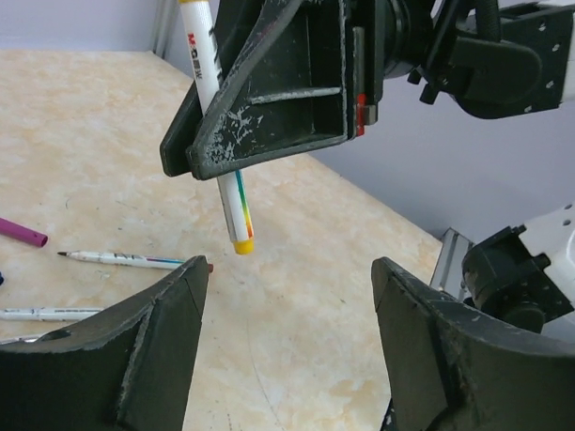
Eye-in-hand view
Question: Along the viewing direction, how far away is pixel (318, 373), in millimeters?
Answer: 329 millimetres

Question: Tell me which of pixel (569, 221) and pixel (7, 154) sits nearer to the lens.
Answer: pixel (569, 221)

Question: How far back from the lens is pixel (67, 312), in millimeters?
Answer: 272 millimetres

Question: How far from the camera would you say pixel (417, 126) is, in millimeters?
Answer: 636 millimetres

